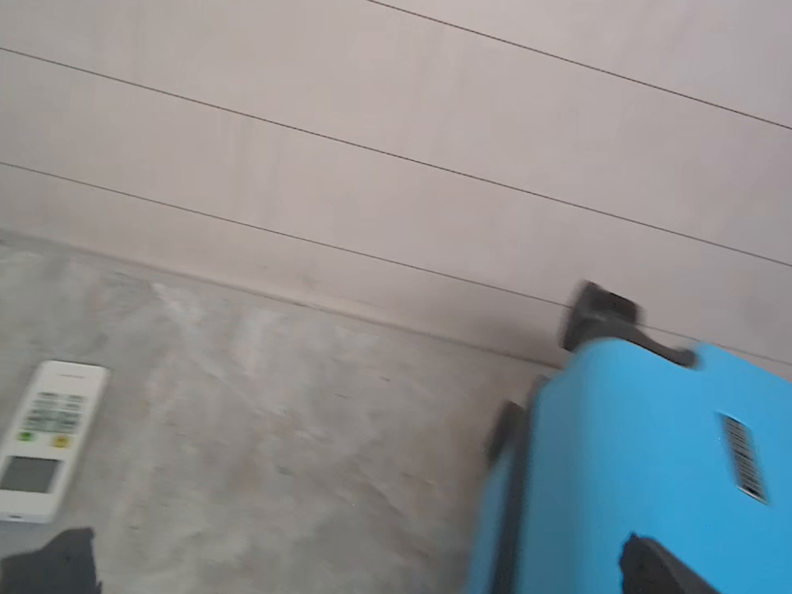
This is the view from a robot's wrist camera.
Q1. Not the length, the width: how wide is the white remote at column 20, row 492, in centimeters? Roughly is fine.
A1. 6

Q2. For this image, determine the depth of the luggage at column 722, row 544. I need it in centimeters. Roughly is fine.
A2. 28

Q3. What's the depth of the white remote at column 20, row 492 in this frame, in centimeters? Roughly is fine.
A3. 41

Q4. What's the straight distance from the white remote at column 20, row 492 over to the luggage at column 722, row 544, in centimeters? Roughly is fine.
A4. 46

